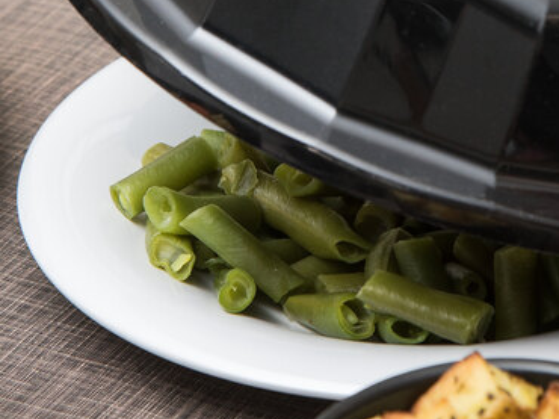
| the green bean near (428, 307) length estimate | 1.5 inches |
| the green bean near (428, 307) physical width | 0.5 inches |
